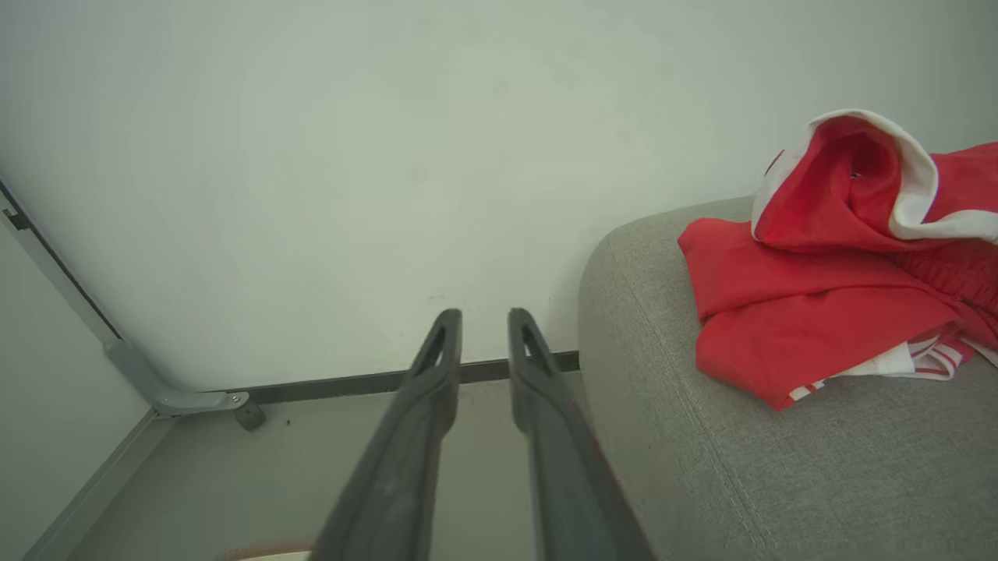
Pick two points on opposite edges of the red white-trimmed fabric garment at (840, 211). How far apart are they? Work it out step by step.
True size ≈ 14.4 cm
Opposite edges: (826, 114), (866, 375)
Apparent size = √((866 − 826)² + (375 − 114)²) = 264 px
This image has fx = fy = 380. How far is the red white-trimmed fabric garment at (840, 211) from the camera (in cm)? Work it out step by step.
Depth = focal length × true size / apparent size = 380 × 14.4 / 264 = 20.7 cm
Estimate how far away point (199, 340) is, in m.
0.738
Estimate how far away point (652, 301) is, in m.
0.349
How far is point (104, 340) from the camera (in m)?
0.692
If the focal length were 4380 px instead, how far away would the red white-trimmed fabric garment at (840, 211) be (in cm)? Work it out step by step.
Depth = focal length × true size / apparent size = 4380 × 14.4 / 264 = 238.9 cm
